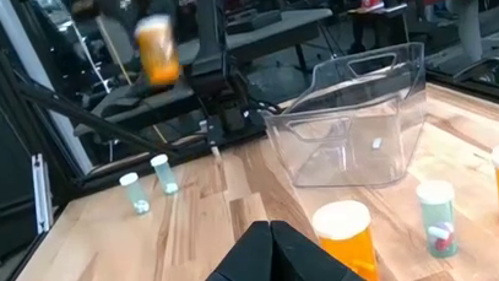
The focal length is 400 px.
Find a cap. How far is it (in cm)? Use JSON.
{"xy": [341, 217], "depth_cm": 32.0}
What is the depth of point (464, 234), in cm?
34.8
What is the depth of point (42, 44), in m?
3.53
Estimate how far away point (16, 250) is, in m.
2.69
